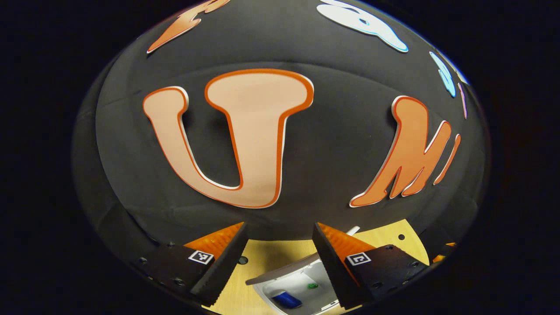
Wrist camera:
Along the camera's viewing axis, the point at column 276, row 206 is 0.28 m out.
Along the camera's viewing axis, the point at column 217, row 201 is 0.29 m out.
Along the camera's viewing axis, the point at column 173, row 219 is 0.35 m out.
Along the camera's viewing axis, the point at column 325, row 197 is 0.27 m out.
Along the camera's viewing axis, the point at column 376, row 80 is 0.14 m out.
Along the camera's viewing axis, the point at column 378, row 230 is 0.44 m out.
